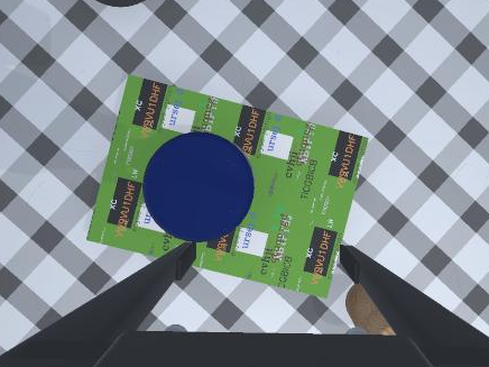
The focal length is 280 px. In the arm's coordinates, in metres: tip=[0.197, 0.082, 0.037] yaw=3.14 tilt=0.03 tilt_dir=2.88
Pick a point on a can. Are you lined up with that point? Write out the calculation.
Can: pixel (199, 186)
Where the gripper would land: (265, 207)
Offset right in the image ≈ -0.050 m
Offset up in the image ≈ 0.022 m
Image right, in the arm's axes = (cos(yaw), sin(yaw)) = (cos(3.14), sin(3.14)) = (-1.000, 0.002)
Image up, in the arm's axes = (-sin(yaw), cos(yaw)) = (-0.002, -1.000)
Move = offset right · image right + offset up · image up = -0.050 · (-1.000, 0.002) + 0.022 · (-0.002, -1.000) = (0.050, -0.022) m
New position = tip + move = (0.197, 0.082) + (0.050, -0.022) = (0.247, 0.060) m
Length of the move = √(0.050² + (-0.022)²) = 0.055 m
Lined up (within 0.02 m)? 0.055 ≥ 0.02, so no
